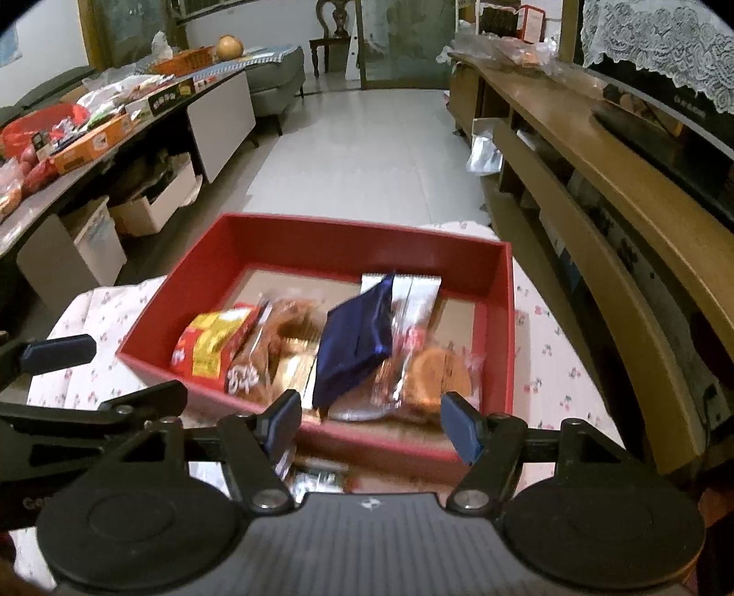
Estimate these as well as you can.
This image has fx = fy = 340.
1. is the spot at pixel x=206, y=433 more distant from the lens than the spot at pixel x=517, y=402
no
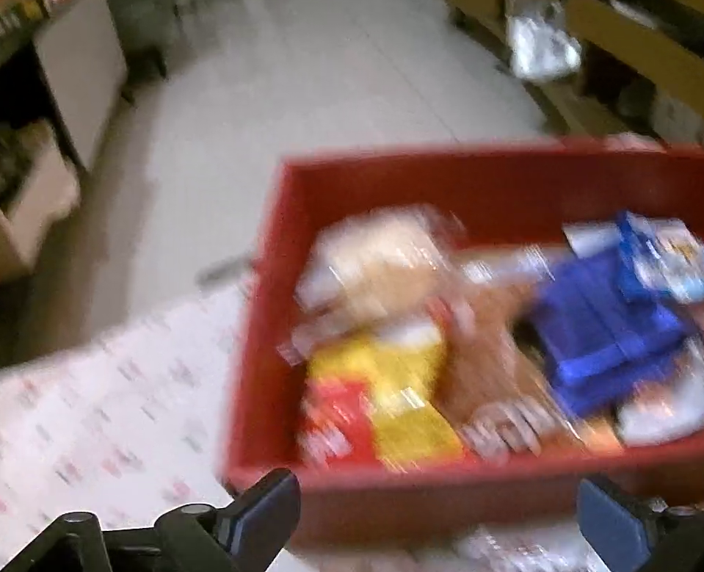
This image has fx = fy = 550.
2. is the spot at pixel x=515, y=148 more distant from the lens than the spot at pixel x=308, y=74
no
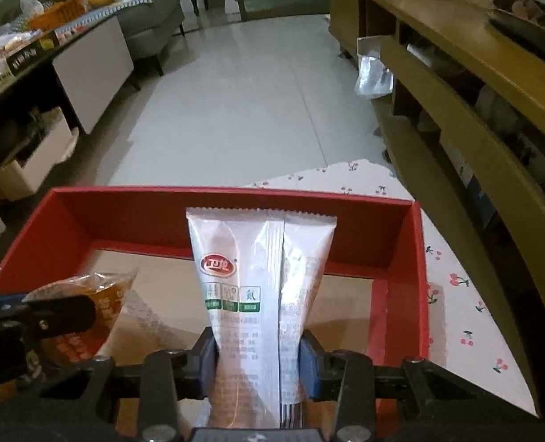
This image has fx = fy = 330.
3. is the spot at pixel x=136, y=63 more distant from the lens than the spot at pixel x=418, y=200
yes
